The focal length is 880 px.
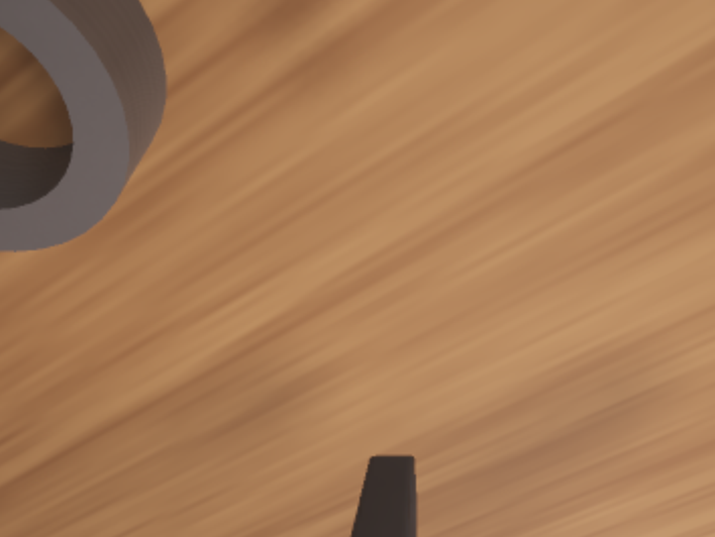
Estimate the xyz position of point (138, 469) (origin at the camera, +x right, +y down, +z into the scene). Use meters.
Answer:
(-0.049, 0.045, 0.203)

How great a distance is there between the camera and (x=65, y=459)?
20.3 cm

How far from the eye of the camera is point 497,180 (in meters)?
0.148

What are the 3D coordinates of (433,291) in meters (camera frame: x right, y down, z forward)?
(0.014, 0.004, 0.164)

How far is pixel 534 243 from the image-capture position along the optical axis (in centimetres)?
15.4

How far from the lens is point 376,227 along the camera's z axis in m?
0.156

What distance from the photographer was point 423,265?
160mm

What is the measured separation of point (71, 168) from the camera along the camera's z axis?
0.438 ft

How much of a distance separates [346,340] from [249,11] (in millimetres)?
66

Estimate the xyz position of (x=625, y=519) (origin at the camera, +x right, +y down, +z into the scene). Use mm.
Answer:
(63, 59, 197)

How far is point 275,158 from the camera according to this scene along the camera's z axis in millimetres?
151

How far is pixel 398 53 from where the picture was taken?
13.7 centimetres

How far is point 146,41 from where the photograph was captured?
0.137 m
